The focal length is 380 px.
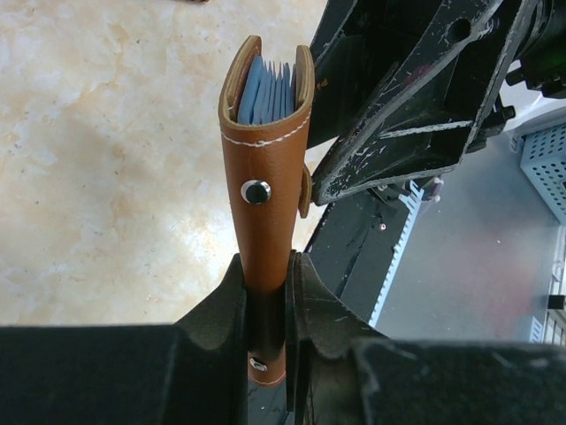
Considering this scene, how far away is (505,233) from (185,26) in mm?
615

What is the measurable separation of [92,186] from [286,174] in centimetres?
27.1

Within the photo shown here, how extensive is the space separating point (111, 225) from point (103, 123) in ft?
0.289

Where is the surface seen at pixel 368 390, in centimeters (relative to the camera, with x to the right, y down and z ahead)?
(0.7, 1.5, 3.3)

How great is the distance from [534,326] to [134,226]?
2.319 ft

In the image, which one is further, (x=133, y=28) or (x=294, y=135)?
(x=133, y=28)

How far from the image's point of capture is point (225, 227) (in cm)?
37.4

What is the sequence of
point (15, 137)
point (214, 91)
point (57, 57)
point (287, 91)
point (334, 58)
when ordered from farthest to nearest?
point (214, 91) → point (57, 57) → point (15, 137) → point (334, 58) → point (287, 91)

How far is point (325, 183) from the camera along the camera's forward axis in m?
0.151

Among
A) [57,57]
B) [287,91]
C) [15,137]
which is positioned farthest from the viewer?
[57,57]

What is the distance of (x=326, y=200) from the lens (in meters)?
0.159

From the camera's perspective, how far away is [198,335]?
76 millimetres

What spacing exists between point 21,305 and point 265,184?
0.269 metres

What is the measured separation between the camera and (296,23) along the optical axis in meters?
0.477

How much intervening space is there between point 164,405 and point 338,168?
129 mm

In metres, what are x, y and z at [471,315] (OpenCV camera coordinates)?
(0.284, 0.155, 0.579)

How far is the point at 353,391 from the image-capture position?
36 millimetres

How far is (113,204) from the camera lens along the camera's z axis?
1.039 ft

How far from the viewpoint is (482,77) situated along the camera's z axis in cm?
16.0

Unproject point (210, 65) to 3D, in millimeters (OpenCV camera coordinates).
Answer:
(-76, -153, 394)

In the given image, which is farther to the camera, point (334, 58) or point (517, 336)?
point (517, 336)

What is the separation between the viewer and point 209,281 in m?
0.355
